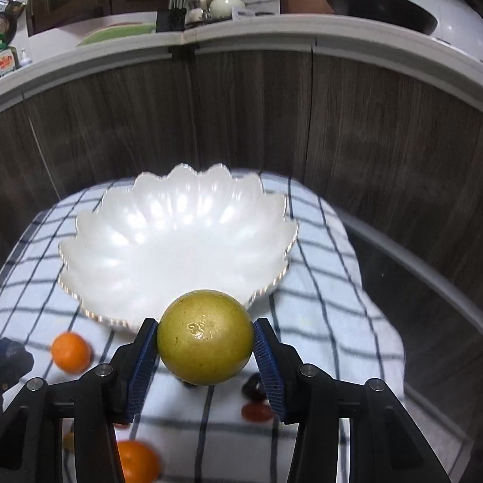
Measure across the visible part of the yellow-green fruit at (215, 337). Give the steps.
True size ≈ 4.2 cm
Opposite edges: (156, 337), (253, 337)
Size in pixels = 253 - 156 = 97 px
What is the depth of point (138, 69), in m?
0.460
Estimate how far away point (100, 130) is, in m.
0.504
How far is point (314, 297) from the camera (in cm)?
25.1
